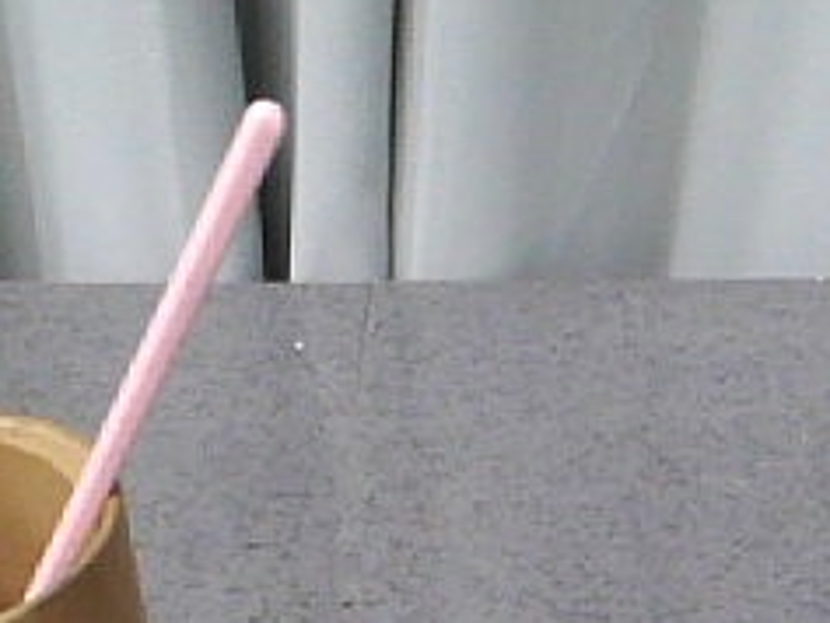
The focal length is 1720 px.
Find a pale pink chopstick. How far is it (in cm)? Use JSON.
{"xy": [257, 145], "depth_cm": 33.3}
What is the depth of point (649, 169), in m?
0.726
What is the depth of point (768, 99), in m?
0.700
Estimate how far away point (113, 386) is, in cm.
64.7
